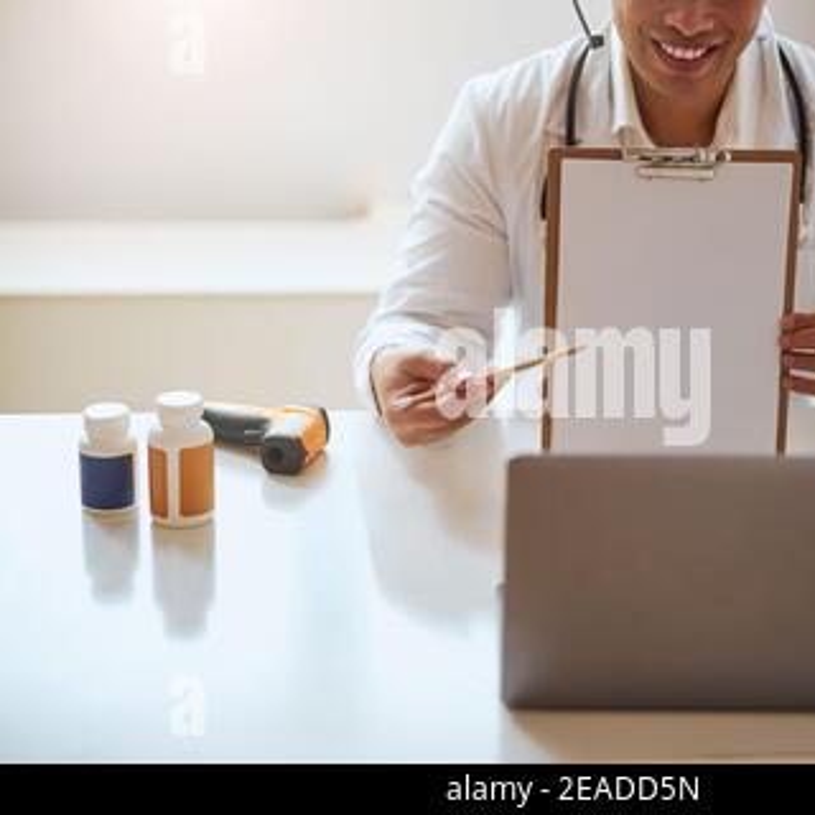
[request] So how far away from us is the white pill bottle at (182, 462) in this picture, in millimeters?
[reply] Roughly 1969 mm from the viewpoint.
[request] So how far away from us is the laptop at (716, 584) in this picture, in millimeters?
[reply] Roughly 1659 mm from the viewpoint.
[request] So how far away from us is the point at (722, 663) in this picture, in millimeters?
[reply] Roughly 1692 mm from the viewpoint.
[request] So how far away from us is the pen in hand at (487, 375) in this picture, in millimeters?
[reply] Roughly 2069 mm from the viewpoint.
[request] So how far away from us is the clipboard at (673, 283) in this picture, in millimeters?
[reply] Roughly 1929 mm from the viewpoint.
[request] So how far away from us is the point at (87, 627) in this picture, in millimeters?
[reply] Roughly 1804 mm from the viewpoint.
